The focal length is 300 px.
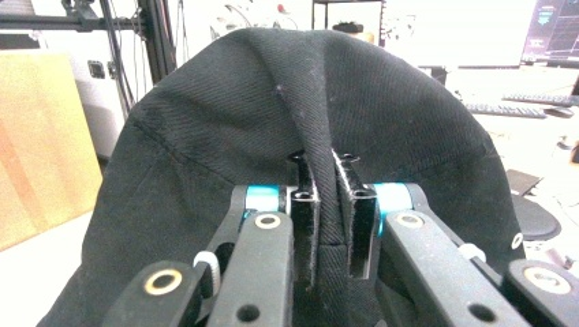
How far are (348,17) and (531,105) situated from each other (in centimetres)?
202.8

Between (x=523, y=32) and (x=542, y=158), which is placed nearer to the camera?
(x=523, y=32)

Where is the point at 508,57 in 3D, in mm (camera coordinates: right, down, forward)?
(964, -467, 1285)

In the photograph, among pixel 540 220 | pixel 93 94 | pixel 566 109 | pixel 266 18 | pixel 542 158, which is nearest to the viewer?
pixel 540 220

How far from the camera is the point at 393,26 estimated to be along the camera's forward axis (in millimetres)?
1409

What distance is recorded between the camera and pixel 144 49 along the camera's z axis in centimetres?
110.0

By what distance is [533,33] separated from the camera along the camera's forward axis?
129.9 centimetres

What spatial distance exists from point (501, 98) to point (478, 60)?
0.769 ft

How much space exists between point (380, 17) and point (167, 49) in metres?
0.990

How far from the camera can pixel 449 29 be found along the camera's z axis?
132.6 centimetres

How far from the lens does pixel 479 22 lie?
50.32 inches

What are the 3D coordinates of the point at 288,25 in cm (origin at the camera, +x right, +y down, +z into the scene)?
(0.4, -144.8, 306.4)

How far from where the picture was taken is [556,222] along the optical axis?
0.904 meters

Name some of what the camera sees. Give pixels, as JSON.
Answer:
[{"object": "hat", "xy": [205, 136]}]

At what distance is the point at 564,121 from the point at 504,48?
1.323 ft

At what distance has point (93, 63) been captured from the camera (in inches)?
79.29

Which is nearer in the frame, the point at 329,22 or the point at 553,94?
the point at 553,94

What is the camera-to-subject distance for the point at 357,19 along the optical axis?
9.291ft
